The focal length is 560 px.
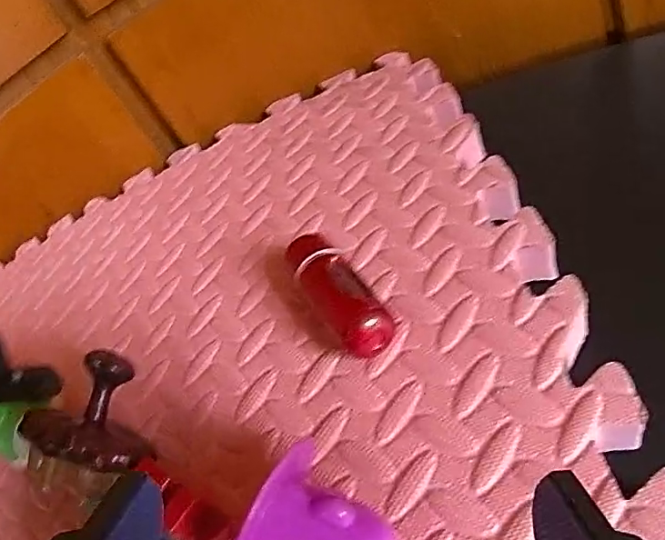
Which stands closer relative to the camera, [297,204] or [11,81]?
[297,204]

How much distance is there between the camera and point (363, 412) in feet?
0.72

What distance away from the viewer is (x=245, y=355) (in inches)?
10.54

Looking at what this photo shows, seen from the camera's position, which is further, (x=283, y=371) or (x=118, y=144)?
(x=118, y=144)

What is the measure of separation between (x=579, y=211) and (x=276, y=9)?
0.869 ft

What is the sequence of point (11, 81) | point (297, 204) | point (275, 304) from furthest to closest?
point (11, 81) → point (297, 204) → point (275, 304)

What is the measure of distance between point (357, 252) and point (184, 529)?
15.8 cm

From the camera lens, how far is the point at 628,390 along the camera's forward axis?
17.8 cm

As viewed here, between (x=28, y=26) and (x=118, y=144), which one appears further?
(x=118, y=144)

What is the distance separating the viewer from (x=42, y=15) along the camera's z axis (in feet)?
1.15

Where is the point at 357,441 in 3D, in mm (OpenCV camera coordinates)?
(9, 67, 212)

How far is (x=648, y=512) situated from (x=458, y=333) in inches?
4.17

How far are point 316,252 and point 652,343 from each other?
15.0 cm

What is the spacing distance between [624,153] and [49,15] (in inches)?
15.70

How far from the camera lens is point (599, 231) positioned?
23.5cm

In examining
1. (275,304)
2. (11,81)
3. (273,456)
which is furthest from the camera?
(11,81)

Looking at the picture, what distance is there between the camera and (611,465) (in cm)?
16.4

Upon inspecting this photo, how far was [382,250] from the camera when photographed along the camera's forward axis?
0.907 feet

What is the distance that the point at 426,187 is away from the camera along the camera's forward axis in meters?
0.29

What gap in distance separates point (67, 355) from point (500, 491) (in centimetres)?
27.9

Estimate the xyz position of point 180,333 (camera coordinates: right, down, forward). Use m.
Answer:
(-0.083, 0.034, 0.299)

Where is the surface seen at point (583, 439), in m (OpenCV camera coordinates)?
(0.087, 0.057, 0.174)

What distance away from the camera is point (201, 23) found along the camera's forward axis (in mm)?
382
